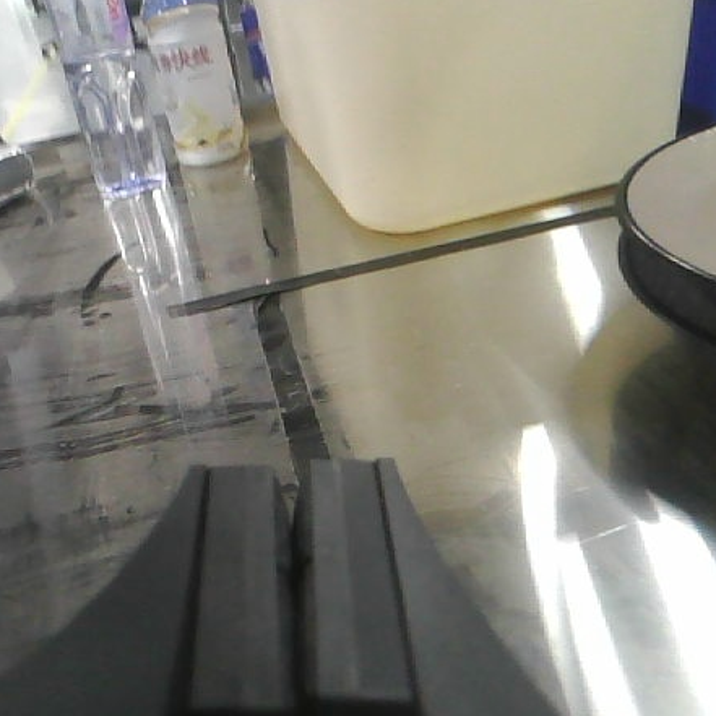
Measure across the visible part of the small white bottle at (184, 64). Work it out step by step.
Physical size ≈ 6.0 cm
Endpoints: (158, 70), (228, 55)
Size in the image = √((228 - 158)² + (70 - 55)²) = 72 px
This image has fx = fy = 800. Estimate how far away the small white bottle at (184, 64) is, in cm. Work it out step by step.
Distance from the camera = focal length · physical size / size in the image = 800 · 6.0 / 72 = 66.7 cm
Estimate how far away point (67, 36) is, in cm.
61.8
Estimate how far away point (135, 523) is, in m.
0.320
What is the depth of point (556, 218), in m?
0.495
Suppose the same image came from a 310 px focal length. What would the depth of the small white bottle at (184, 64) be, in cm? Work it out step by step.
Distance from the camera = focal length · physical size / size in the image = 310 · 6.0 / 72 = 25.8 cm
